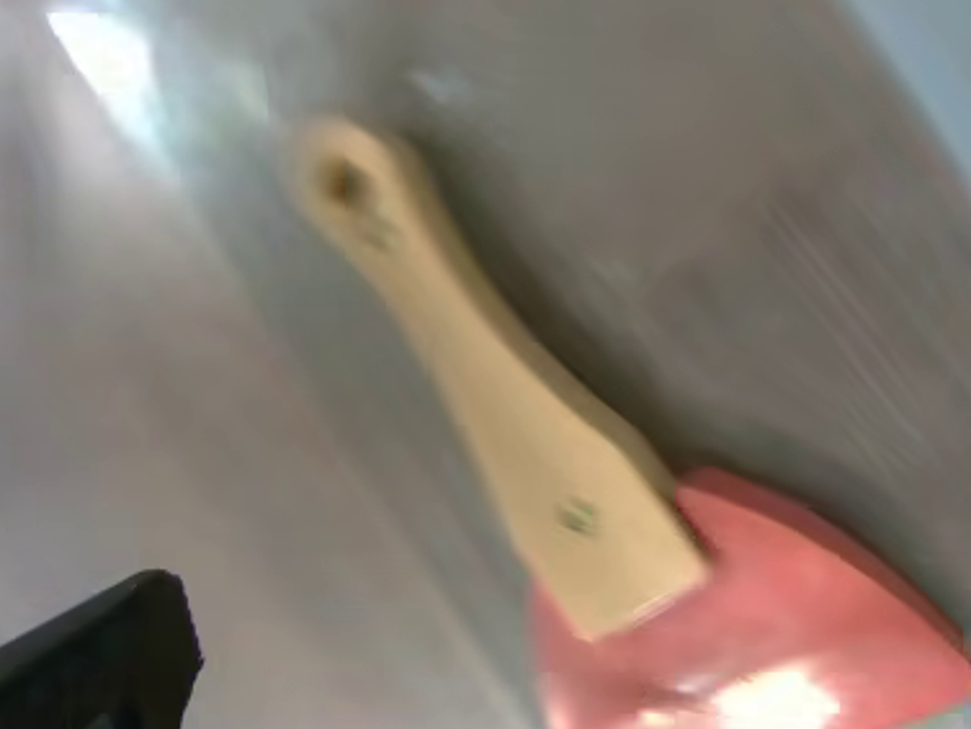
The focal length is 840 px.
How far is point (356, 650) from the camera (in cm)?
22.4
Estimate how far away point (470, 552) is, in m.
0.21
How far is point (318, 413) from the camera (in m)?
0.22
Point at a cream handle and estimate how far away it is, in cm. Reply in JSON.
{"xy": [578, 480], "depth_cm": 17.5}
